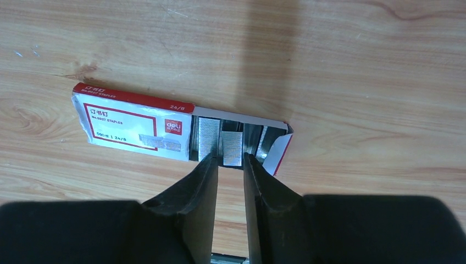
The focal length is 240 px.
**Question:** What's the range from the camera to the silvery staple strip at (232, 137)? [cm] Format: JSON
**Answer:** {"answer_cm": 13.8}

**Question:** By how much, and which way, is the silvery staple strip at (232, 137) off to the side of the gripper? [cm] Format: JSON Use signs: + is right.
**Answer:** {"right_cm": 0.7}

